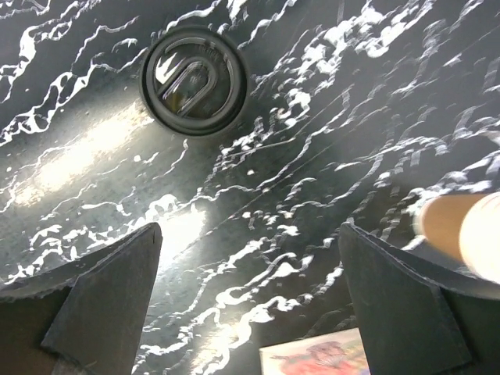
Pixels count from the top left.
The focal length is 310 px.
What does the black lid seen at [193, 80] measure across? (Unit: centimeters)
Approx. 8.1 centimeters.
